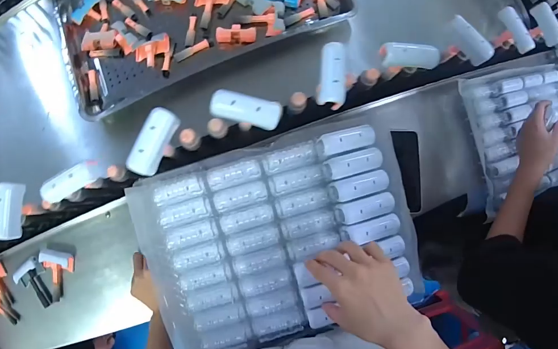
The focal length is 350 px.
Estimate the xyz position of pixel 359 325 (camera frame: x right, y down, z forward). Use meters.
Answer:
(0.092, 0.166, 0.358)

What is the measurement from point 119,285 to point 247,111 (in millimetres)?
458

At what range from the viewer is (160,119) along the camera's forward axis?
1.231 feet

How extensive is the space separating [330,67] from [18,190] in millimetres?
433

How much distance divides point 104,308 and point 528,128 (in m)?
0.858

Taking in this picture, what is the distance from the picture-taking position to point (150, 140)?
1.211 feet

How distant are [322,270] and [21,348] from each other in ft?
2.419

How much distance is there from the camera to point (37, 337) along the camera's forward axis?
1.909 feet

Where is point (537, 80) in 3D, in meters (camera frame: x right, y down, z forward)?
(0.611, -0.235, 0.639)

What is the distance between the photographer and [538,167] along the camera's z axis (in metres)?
0.466

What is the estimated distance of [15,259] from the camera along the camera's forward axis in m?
0.579

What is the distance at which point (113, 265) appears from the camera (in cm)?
61.3

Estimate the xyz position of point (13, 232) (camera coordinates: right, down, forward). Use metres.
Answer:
(-0.353, 0.070, 0.364)

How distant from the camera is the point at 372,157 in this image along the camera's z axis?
1.540ft

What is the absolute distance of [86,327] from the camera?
1.954 feet

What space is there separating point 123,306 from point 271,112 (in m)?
0.492

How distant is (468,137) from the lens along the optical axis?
67.1 cm
